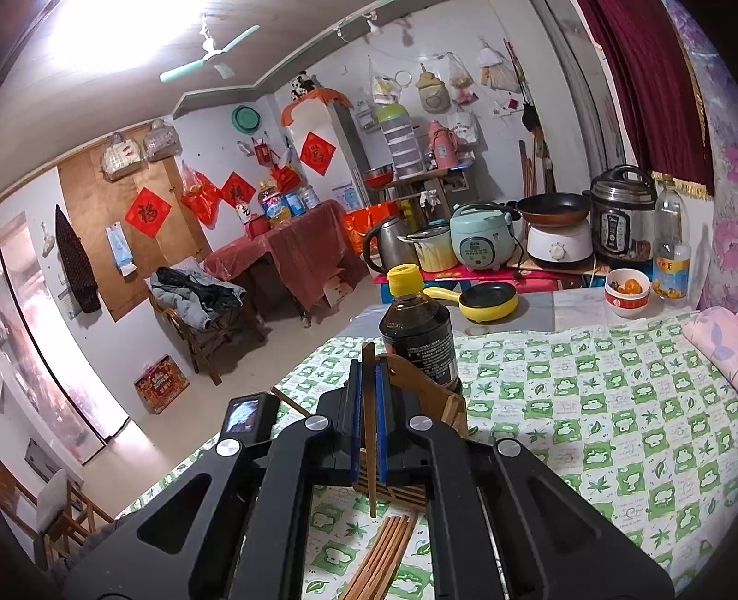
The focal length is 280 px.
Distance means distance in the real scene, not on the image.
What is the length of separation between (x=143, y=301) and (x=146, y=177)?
1050mm

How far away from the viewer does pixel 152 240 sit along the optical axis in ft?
5.94

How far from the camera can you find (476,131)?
6.146 ft

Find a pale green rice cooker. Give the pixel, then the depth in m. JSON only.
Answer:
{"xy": [481, 238], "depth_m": 0.821}

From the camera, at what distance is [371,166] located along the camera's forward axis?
2.54 m

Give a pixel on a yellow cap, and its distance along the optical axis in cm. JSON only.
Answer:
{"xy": [406, 281], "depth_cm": 27.1}

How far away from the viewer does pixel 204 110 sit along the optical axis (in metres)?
2.06

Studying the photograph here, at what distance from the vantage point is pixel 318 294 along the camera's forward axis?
81.19 inches

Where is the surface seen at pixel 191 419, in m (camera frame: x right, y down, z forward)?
(-1.156, 0.804, 1.451)

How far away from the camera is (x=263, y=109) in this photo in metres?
2.59

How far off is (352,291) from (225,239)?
1317 millimetres

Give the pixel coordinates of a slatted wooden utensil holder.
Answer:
(417, 386)

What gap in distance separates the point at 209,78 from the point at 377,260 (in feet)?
7.35

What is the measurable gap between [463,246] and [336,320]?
1.34 m

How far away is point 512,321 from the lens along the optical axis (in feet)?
1.96

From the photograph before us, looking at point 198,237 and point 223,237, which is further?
point 223,237

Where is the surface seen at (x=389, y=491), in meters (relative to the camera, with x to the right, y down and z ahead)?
(0.022, 0.230, 0.274)

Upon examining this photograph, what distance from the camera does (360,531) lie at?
0.26m

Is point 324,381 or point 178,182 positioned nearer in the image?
point 324,381

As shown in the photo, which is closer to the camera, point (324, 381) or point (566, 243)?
point (324, 381)
